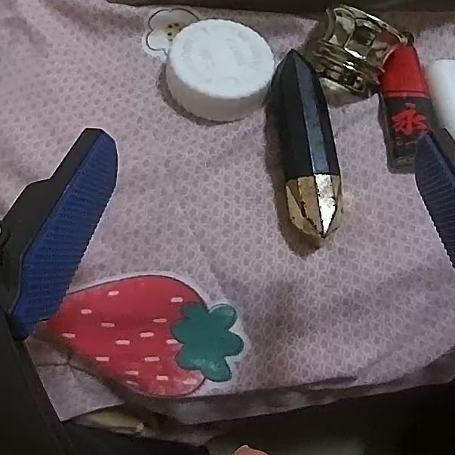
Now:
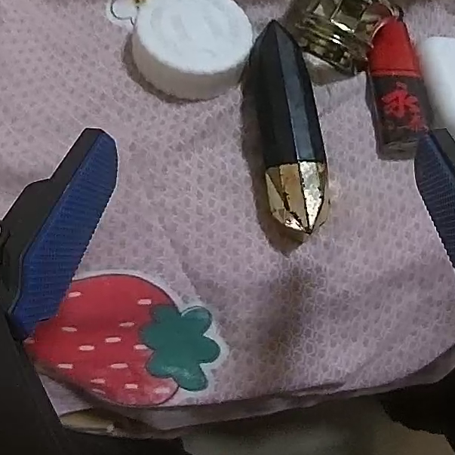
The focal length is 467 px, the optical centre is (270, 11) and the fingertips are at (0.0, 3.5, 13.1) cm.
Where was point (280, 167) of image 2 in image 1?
[298, 180]
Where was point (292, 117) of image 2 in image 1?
[308, 135]
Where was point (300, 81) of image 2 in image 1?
[317, 103]
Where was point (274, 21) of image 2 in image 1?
[293, 50]
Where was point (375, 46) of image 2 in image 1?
[386, 70]
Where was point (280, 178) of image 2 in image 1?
[298, 189]
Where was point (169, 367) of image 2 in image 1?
[197, 359]
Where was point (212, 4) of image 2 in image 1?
[237, 36]
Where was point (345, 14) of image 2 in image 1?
[357, 43]
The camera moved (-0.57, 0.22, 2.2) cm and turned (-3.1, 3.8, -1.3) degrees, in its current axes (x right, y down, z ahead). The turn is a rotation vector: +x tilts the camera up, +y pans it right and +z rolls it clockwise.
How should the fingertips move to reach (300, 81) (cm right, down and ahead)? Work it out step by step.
In image 1: (317, 103)
Lens distortion: small
Without the rotation = (317, 103) rotated by (3.1, -3.8, 1.3) degrees = (284, 77)
Disparity in x = 284 - 300 = -16 px
Pixels from centre = 284 - 270 = 14 px
Depth = (focal length * move right - pixels from centre * move ahead) / disparity = (467 * (-0.57) - 14 * 2.2) / (-16) = (-266.19 - 30.8) / (-16) = -296.99 / (-16) = 18.6 cm
Right of the camera = (x - centre x) * depth / focal length = (300 - 270) * 18.6 / 467 = 1.2 cm
Down from the camera = (y - centre y) * depth / focal length = (81 - 11) * 18.6 / 467 = 2.8 cm
From the fingertips = (right, down, depth) - fingertips = (1.2, 2.8, 18.6) - (0.0, 3.5, 13.1) = (1.2, -0.7, 5.5) cm
Between the fingers? no
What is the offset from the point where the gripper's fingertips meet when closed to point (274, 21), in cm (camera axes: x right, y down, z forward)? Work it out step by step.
In image 1: (293, 50)
Lens distortion: small
Without the rotation = (293, 50) rotated by (3.1, -3.8, 1.3) degrees = (261, 25)
Disparity in x = 261 - 274 = -13 px
Pixels from centre = 261 - 270 = -9 px
Depth = (focal length * move right - pixels from centre * move ahead) / disparity = (467 * (-0.57) - (-9) * 2.2) / (-13) = (-266.19 - (-19.8)) / (-13) = -246.39 / (-13) = 19.0 cm
Right of the camera = (x - centre x) * depth / focal length = (274 - 270) * 19.0 / 467 = 0.2 cm
Down from the camera = (y - centre y) * depth / focal length = (21 - 11) * 19.0 / 467 = 0.4 cm
From the fingertips = (right, down, depth) - fingertips = (0.2, 0.4, 19.0) - (0.0, 3.5, 13.1) = (0.2, -3.1, 5.9) cm
Between the fingers? no
